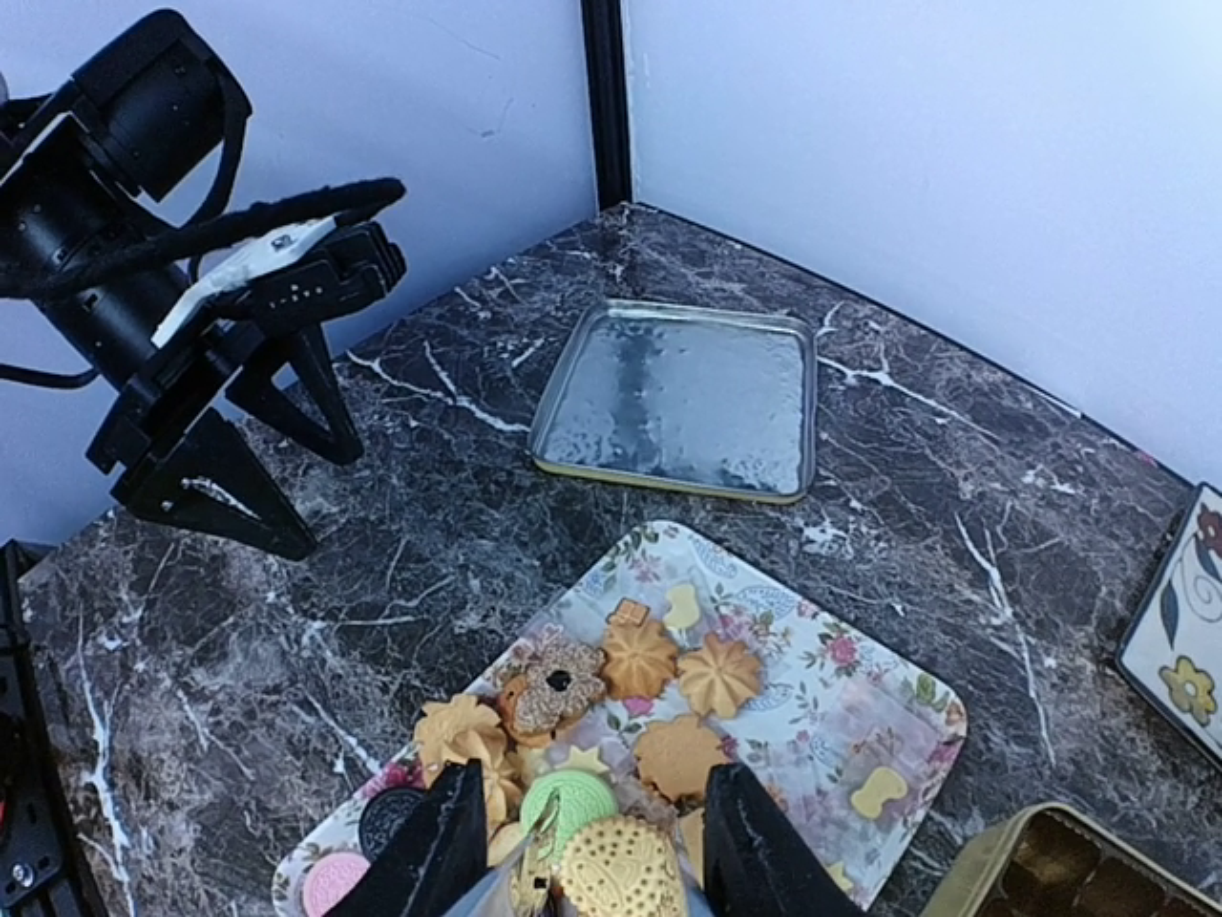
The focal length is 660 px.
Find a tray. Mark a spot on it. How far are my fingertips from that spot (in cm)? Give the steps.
Where the fingertips would meet: pixel (595, 791), depth ≈ 9.4 cm
Tray: pixel (655, 400), depth ≈ 45.5 cm
Ahead = object depth − fingertip depth = 45.5 − 9.4 = 36.1 cm
Right of the fingertips ≈ 4.3 cm
Down from the fingertips ≈ -9.4 cm
Total distance = √(ahead² + right² + down²) = √(36.1² + 4.3² + (-9.4)²) = 37.6 cm
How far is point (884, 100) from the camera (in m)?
0.436
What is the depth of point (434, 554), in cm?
38.4
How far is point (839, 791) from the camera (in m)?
0.263
